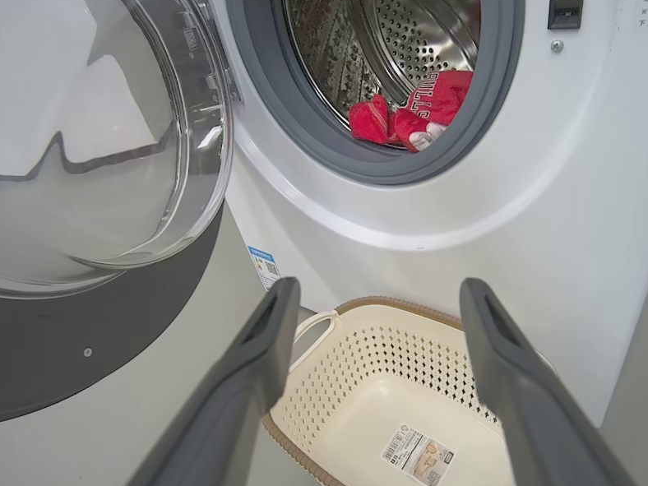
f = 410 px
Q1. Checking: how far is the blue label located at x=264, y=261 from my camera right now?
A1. Around 75.0cm

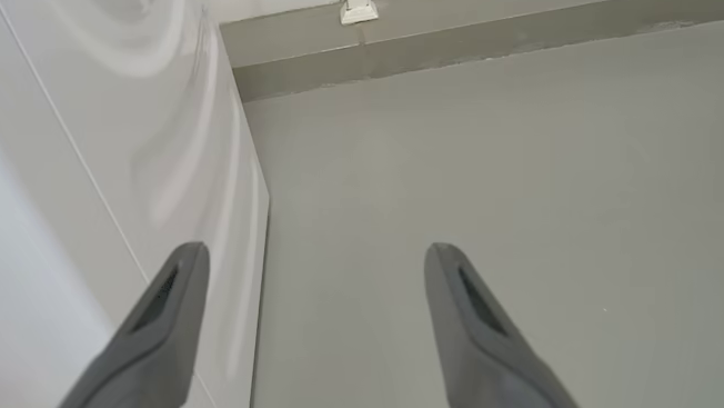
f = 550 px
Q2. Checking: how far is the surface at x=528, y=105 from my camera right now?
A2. Around 92.9cm

